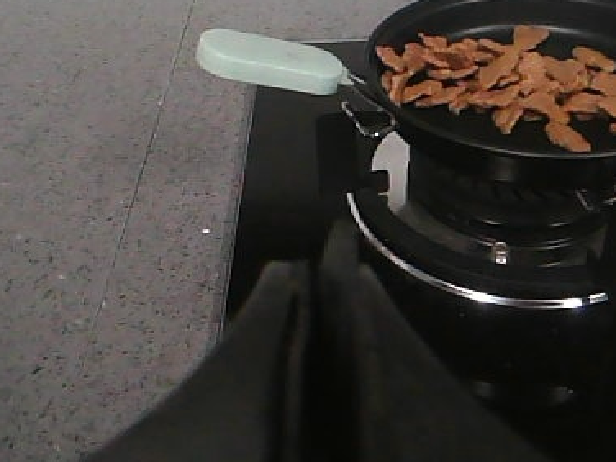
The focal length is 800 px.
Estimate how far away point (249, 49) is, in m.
0.347
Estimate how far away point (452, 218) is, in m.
0.396
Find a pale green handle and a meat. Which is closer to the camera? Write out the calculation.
Pale green handle: at (271, 61), depth ≈ 34.2 cm
Meat: at (516, 86), depth ≈ 38.3 cm
Compare the depths: 34.2 < 38.3
Closer: pale green handle
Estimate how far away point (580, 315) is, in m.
0.362
